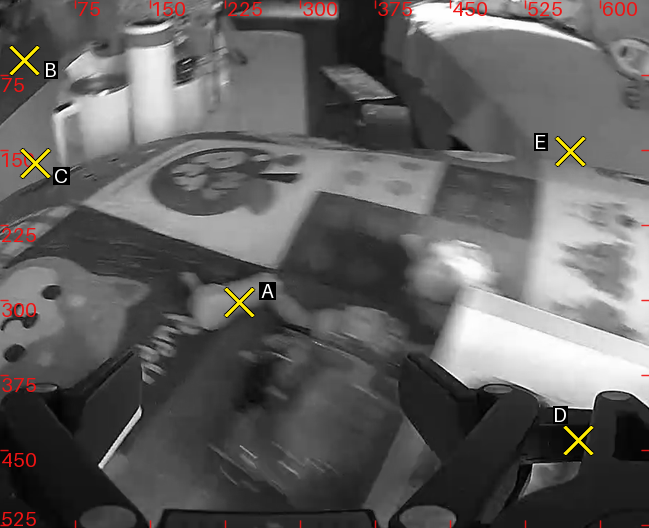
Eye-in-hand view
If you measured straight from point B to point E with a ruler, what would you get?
roughly 106.0 in
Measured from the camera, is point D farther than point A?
no
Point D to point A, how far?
roughly 12.4 in
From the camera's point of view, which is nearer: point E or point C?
point C
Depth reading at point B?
roughly 95.4 in
